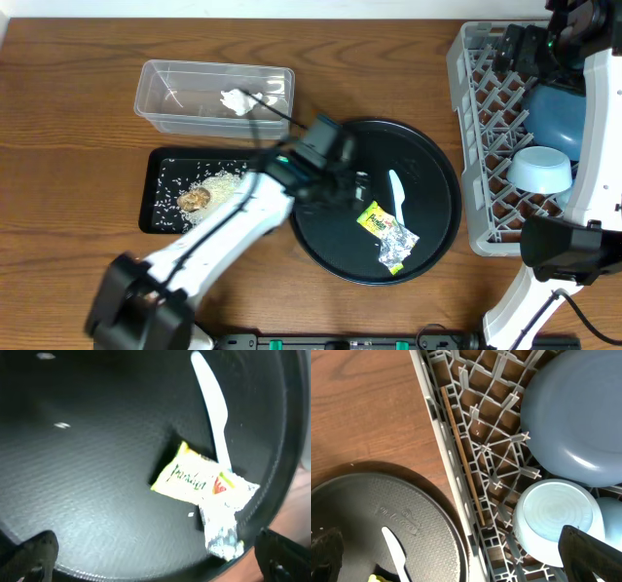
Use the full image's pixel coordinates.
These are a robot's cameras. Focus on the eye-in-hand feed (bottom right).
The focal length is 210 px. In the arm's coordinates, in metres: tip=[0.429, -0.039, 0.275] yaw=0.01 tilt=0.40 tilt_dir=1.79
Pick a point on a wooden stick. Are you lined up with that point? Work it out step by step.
Wooden stick: at (464, 460)
Where the gripper would land: (464, 484)
Gap right in the picture ≈ -0.002 m
Gap up in the picture ≈ 0.035 m
Picture right, in the arm's axes = (cos(yaw), sin(yaw)) = (cos(0.01), sin(0.01)) = (1.000, 0.010)
Picture up, in the arm's axes = (-sin(yaw), cos(yaw)) = (-0.010, 1.000)
Move = gap right × picture right + gap up × picture up = -0.002 × (1.000, 0.010) + 0.035 × (-0.010, 1.000) = (-0.002, 0.035) m
Goal = tip + move = (0.429, -0.039) + (-0.002, 0.035) = (0.427, -0.004) m
Length of the move = √((-0.002)² + 0.035²) = 0.035 m
Lined up (within 0.02 m)? 0.035 ≥ 0.02, so no
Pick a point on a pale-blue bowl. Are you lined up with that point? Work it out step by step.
Pale-blue bowl: at (557, 520)
Where the gripper would land: (464, 484)
Gap right in the picture ≈ 0.120 m
Gap up in the picture ≈ -0.040 m
Picture right, in the arm's axes = (cos(yaw), sin(yaw)) = (cos(0.01), sin(0.01)) = (1.000, 0.010)
Picture up, in the arm's axes = (-sin(yaw), cos(yaw)) = (-0.010, 1.000)
Move = gap right × picture right + gap up × picture up = 0.120 × (1.000, 0.010) + (-0.040) × (-0.010, 1.000) = (0.120, -0.039) m
Goal = tip + move = (0.429, -0.039) + (0.120, -0.039) = (0.549, -0.078) m
Length of the move = √(0.120² + (-0.039)²) = 0.126 m
Lined up (within 0.02 m)? 0.126 ≥ 0.02, so no
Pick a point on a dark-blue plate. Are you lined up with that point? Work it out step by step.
Dark-blue plate: at (597, 415)
Where the gripper would land: (464, 484)
Gap right in the picture ≈ 0.159 m
Gap up in the picture ≈ 0.091 m
Picture right, in the arm's axes = (cos(yaw), sin(yaw)) = (cos(0.01), sin(0.01)) = (1.000, 0.010)
Picture up, in the arm's axes = (-sin(yaw), cos(yaw)) = (-0.010, 1.000)
Move = gap right × picture right + gap up × picture up = 0.159 × (1.000, 0.010) + 0.091 × (-0.010, 1.000) = (0.158, 0.093) m
Goal = tip + move = (0.429, -0.039) + (0.158, 0.093) = (0.587, 0.054) m
Length of the move = √(0.158² + 0.093²) = 0.183 m
Lined up (within 0.02 m)? 0.183 ≥ 0.02, so no
